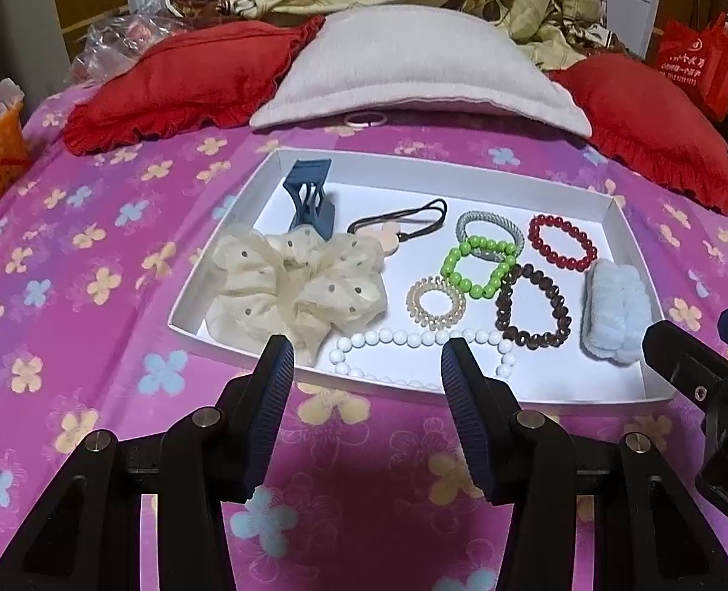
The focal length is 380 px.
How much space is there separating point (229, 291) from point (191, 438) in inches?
6.52

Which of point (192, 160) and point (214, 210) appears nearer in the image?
point (214, 210)

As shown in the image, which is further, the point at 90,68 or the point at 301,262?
the point at 90,68

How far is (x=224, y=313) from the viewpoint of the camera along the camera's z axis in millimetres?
236

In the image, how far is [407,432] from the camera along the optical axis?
212 mm

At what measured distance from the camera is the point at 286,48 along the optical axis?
0.423 metres

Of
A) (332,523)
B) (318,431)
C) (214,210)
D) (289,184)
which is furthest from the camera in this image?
(214,210)

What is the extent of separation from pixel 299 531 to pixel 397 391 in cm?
9.7

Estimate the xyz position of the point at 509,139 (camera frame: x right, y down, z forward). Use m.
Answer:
(0.182, -0.191, 0.417)

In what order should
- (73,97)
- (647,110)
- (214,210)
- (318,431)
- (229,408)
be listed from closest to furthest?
(229,408) → (318,431) → (214,210) → (647,110) → (73,97)

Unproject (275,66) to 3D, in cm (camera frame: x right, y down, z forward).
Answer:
(-11.8, -29.7, 42.1)

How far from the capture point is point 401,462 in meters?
0.201

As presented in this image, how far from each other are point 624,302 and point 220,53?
0.548m

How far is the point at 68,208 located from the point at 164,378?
11.33 inches

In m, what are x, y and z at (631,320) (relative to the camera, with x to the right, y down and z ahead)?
(0.183, 0.022, 0.214)

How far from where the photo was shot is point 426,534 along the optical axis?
175 millimetres

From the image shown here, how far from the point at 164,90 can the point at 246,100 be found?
12.1cm

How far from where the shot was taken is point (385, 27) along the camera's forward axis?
15.81 inches

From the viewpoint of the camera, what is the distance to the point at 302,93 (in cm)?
39.6

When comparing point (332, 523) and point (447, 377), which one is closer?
point (447, 377)

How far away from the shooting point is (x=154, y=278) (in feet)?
0.897

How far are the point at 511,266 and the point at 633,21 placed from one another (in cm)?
128.0

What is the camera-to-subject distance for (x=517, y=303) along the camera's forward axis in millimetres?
266
